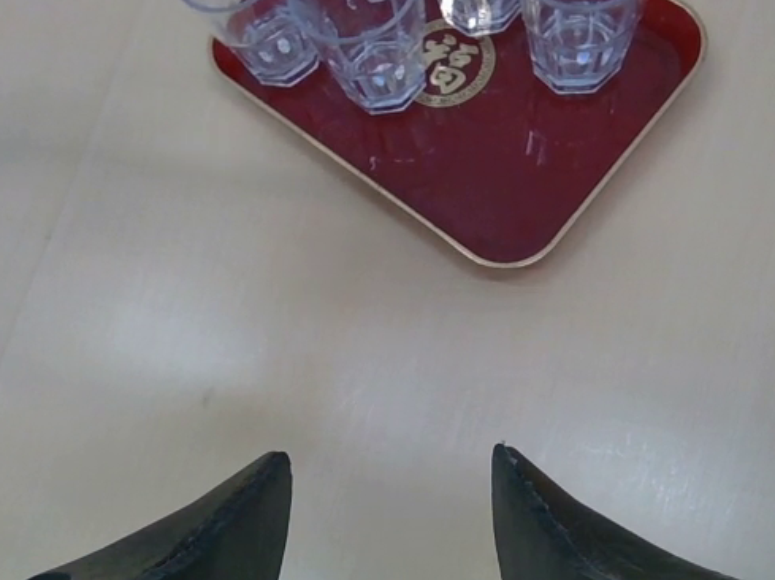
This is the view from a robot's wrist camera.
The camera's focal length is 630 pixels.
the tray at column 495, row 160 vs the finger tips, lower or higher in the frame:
Higher
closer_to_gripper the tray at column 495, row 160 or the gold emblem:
The tray
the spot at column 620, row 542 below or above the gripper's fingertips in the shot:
Below
